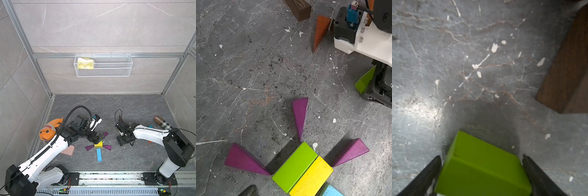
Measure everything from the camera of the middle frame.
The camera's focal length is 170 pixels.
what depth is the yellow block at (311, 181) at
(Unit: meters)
approximately 0.226 m
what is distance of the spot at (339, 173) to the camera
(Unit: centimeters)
approximately 25.5 cm
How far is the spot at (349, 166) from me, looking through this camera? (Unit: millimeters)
approximately 258 mm
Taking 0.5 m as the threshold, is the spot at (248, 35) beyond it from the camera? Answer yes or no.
no
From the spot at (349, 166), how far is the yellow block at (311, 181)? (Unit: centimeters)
approximately 7.4 cm
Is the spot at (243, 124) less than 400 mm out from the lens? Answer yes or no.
yes
